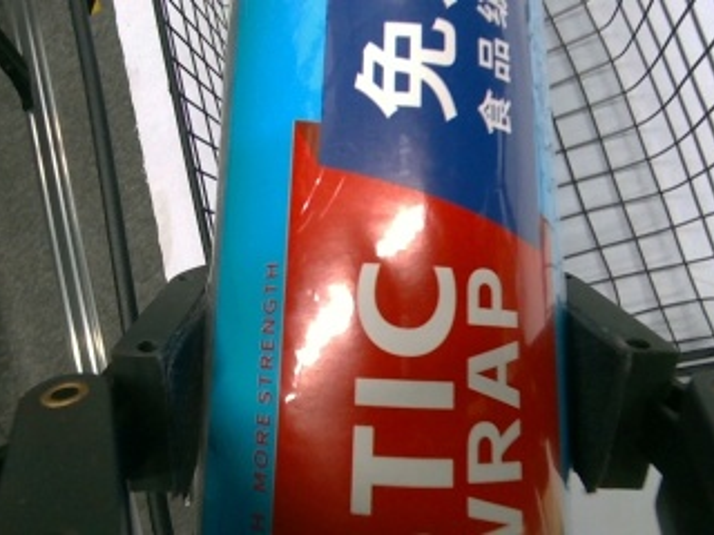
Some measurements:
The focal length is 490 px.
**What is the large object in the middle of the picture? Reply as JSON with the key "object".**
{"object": "packaged roll of plastic wrap"}

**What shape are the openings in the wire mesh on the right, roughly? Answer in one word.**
Rectangular

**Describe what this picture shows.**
A shiny package with red, dark blue and light blue areas fills the middle of the view, with black gripper parts on both sides of it. Black wire mesh is visible behind it, and a dark grey surface with a metal rail shows on the left.

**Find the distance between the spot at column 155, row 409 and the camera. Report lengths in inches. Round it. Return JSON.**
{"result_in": 3}

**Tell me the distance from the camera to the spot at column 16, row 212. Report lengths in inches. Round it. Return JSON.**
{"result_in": 40}

